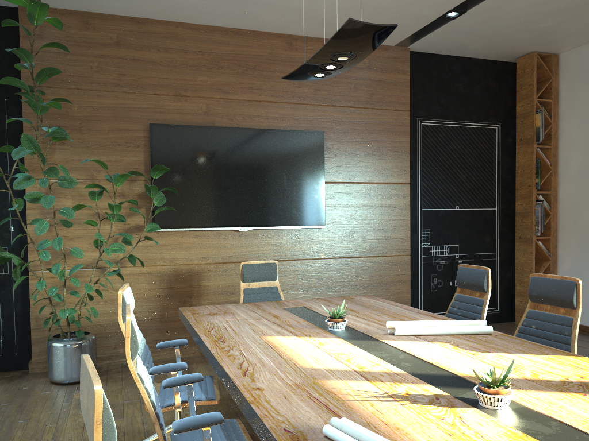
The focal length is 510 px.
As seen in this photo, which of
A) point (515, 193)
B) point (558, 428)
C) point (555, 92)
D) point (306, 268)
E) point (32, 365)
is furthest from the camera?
point (515, 193)

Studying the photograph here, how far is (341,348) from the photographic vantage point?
2.85 m

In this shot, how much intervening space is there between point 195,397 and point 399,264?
4.03 meters

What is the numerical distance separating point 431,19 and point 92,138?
389 cm

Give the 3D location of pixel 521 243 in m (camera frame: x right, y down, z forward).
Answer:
(3.13, 0.00, 7.03)

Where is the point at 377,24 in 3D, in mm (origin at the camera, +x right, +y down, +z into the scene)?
(452, -1204, 2790)

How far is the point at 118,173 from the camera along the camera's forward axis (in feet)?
16.4

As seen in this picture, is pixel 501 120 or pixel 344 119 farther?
pixel 501 120

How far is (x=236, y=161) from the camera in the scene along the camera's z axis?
5.78m

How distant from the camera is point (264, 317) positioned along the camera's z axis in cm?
380

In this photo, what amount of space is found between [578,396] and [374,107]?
4947mm

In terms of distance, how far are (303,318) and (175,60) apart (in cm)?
343

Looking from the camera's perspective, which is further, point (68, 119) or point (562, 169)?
point (562, 169)

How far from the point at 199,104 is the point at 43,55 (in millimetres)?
1610

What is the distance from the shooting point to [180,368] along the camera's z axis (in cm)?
297

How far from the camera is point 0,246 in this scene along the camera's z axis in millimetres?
5188

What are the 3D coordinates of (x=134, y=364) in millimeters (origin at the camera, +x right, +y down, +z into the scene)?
(-714, 540, 2271)

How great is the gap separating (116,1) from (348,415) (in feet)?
15.8

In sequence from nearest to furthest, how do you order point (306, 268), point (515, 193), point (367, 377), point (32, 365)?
point (367, 377), point (32, 365), point (306, 268), point (515, 193)

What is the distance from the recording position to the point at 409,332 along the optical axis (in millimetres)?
3133

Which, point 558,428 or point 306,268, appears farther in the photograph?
point 306,268

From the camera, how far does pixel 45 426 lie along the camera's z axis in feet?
12.5

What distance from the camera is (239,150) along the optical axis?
19.0ft
